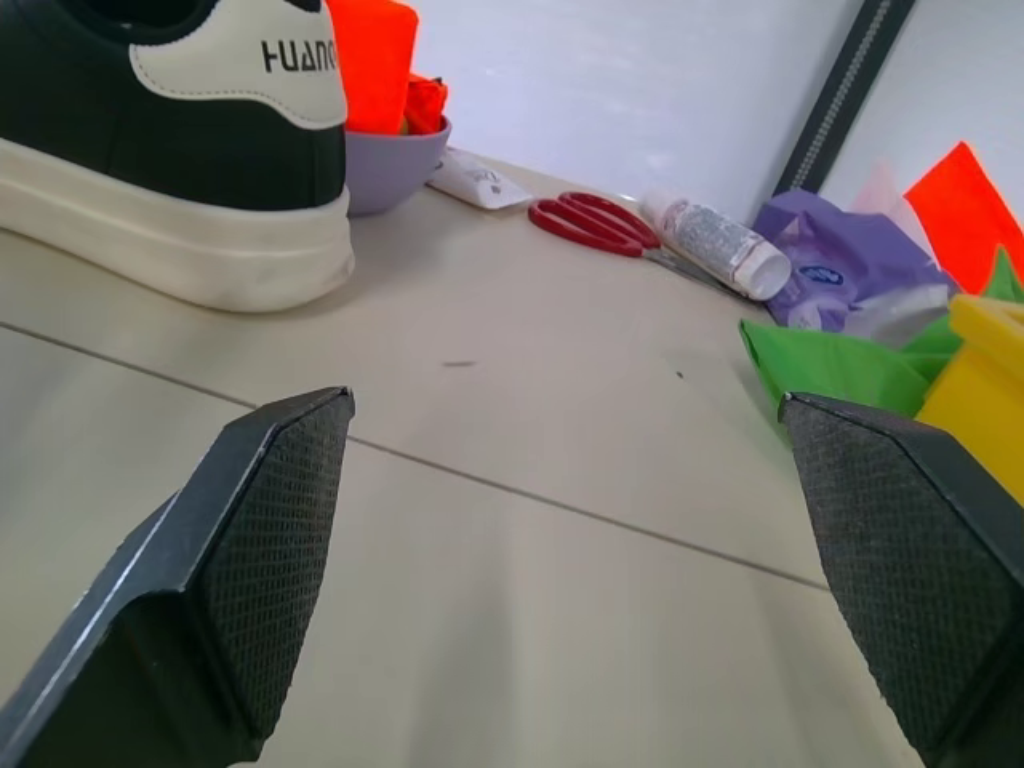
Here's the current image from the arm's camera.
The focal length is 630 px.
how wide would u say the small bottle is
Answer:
Just about 4.1 cm.
